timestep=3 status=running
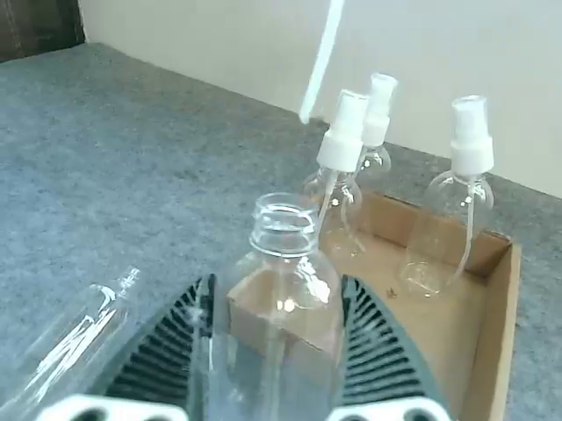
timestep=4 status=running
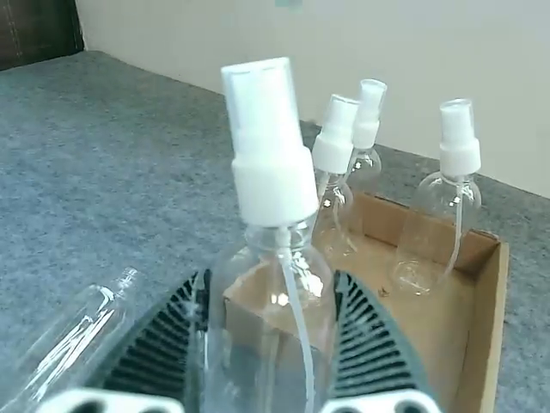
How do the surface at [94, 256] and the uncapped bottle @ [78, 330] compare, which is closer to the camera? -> The uncapped bottle @ [78, 330].
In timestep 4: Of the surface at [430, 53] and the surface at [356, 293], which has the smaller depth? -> The surface at [356, 293].
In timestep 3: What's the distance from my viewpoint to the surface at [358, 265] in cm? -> About 30.6 centimeters.
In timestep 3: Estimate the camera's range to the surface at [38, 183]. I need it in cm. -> About 35.6 centimeters.
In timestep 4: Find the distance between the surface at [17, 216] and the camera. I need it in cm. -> About 32.5 centimeters.
